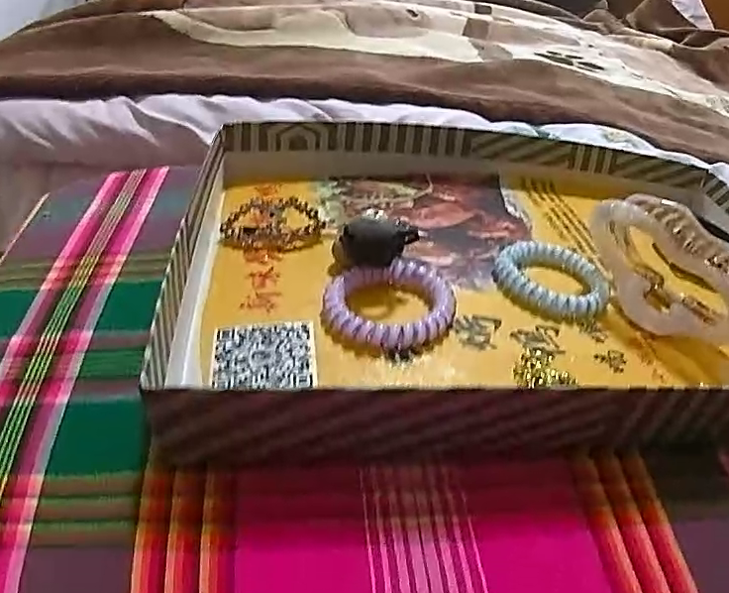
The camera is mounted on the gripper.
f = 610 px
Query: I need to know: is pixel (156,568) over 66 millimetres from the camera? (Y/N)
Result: Y
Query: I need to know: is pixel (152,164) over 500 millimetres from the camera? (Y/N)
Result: Y
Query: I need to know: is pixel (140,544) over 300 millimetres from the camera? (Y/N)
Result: N
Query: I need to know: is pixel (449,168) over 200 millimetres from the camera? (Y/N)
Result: Y
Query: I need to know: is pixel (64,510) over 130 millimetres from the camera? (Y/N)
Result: Y
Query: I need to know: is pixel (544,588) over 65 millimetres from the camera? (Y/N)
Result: Y
